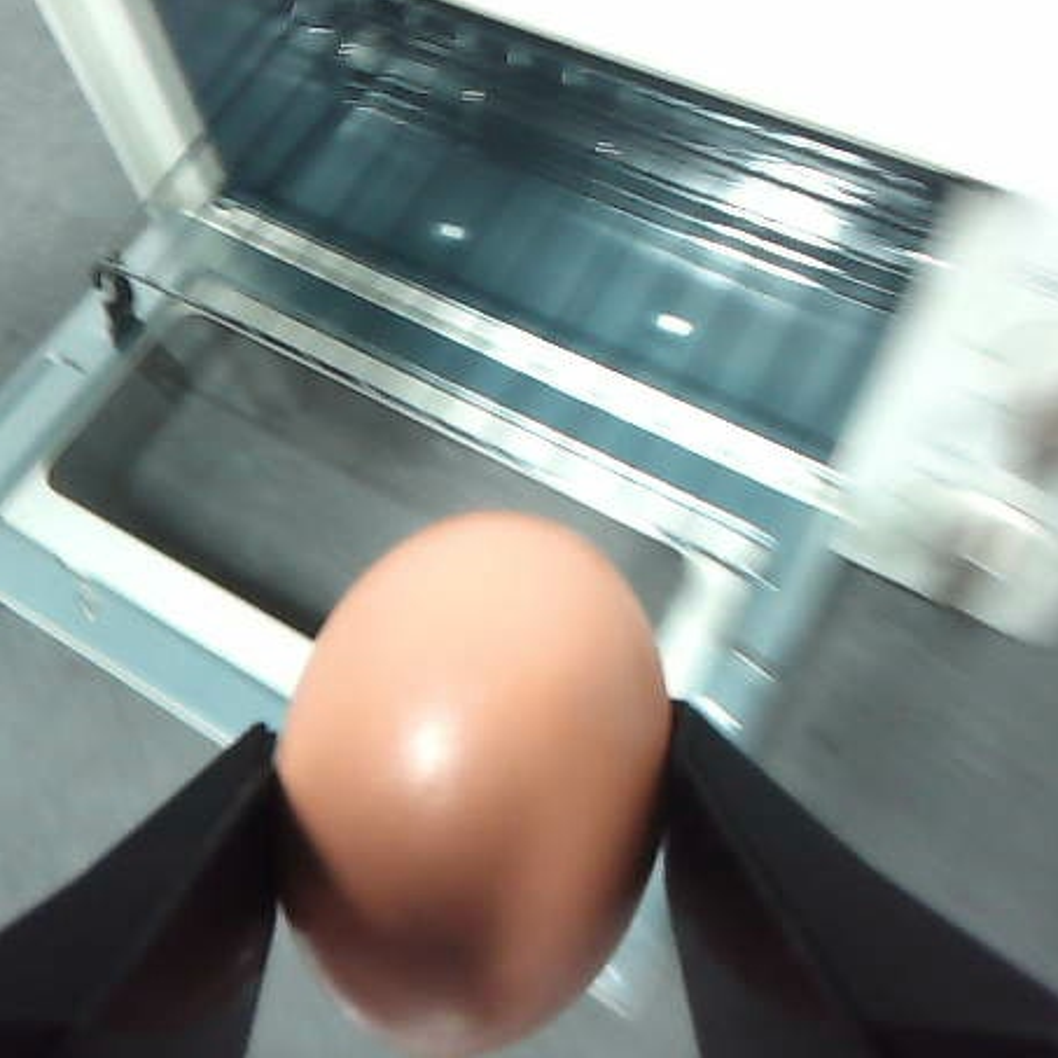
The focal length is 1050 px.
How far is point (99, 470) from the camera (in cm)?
42.5
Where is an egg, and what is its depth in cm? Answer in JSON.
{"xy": [475, 799], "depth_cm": 9.6}
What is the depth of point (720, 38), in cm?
22.3
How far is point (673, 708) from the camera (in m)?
0.12
